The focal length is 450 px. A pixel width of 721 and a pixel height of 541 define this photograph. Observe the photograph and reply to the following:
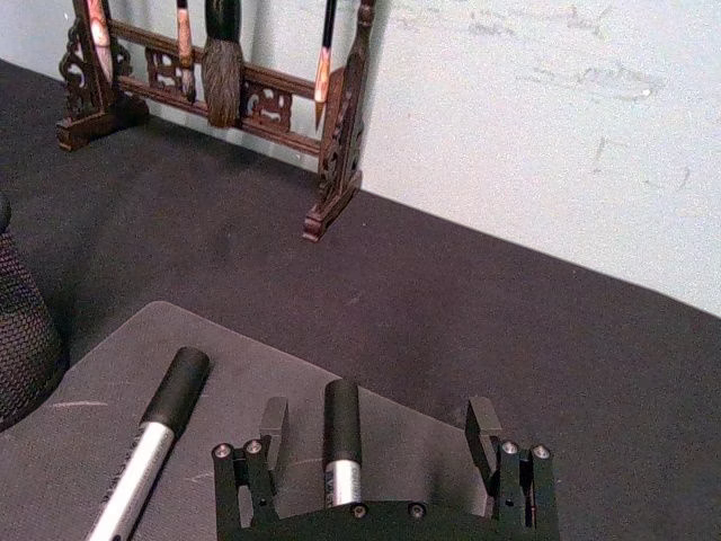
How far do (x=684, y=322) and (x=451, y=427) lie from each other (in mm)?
240

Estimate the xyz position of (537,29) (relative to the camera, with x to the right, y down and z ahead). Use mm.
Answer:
(127, -170, 309)

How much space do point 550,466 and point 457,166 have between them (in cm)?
29.3

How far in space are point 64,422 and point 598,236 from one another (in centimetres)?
39.8

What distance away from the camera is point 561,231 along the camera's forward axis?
15.14 inches

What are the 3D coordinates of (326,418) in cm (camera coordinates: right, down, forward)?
(-1.7, 7.7, 23.1)

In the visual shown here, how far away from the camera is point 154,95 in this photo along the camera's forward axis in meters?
0.395

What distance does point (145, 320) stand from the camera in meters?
0.276

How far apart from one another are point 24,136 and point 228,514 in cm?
44.6

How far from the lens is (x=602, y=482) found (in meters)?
0.241

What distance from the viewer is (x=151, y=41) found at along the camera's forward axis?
36.8cm

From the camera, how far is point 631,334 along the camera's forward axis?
0.336 metres

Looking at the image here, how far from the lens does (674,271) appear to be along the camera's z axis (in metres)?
0.366

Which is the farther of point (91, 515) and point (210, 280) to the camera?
point (210, 280)

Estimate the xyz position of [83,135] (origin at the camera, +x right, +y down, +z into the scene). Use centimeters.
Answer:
(-25.9, -12.8, 41.5)

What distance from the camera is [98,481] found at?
0.202 metres

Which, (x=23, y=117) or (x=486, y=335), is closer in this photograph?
(x=486, y=335)

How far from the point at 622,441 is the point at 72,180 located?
45.5cm

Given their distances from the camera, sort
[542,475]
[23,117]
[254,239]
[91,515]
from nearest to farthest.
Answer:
[542,475], [91,515], [254,239], [23,117]

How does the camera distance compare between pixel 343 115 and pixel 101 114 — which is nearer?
pixel 343 115

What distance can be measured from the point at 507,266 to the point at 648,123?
145mm

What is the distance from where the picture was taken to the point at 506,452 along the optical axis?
14.4cm

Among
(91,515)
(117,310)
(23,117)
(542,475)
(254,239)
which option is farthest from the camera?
(23,117)
